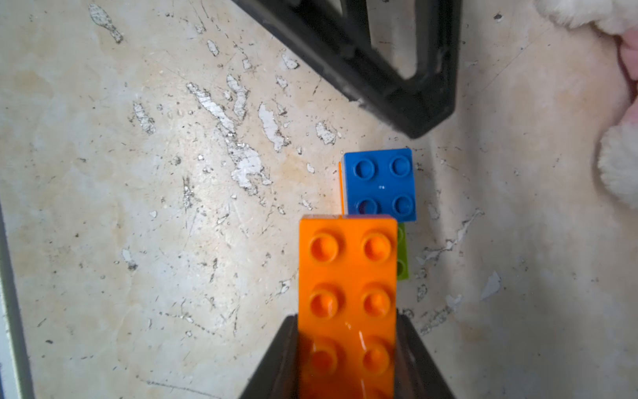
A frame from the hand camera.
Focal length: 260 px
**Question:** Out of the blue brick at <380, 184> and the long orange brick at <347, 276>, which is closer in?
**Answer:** The long orange brick, it seems.

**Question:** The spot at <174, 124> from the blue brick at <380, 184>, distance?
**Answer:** They're about 0.140 m apart.

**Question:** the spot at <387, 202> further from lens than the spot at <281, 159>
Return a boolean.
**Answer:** false

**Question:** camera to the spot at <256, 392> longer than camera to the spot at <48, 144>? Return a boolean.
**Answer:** false

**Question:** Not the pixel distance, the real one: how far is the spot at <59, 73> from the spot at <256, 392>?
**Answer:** Just about 0.219 m.

